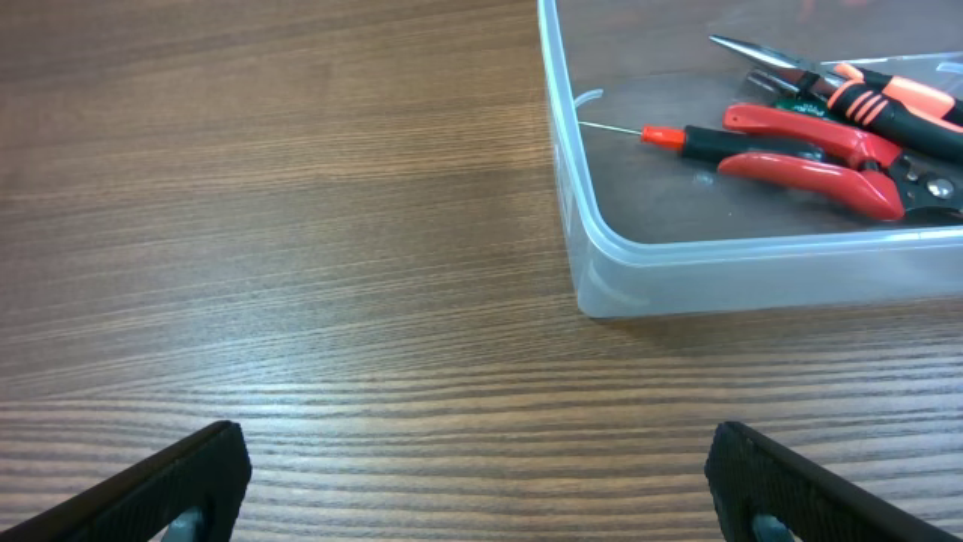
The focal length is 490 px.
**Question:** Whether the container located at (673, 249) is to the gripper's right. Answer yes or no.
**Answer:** yes

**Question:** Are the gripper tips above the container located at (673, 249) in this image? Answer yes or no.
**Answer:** no

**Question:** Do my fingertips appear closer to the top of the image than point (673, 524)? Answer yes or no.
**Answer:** yes

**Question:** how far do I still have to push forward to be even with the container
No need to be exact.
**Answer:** about 8 centimetres

